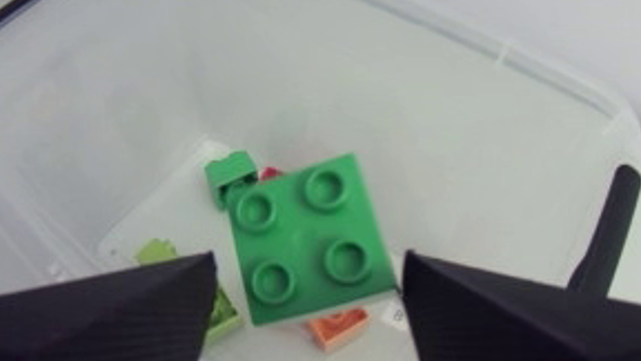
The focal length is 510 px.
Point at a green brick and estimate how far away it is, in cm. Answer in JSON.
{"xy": [314, 259], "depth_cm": 10.7}
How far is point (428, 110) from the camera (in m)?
0.246
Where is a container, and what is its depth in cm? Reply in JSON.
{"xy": [214, 47], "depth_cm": 32.2}
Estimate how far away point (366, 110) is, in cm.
27.3
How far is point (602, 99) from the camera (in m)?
0.185
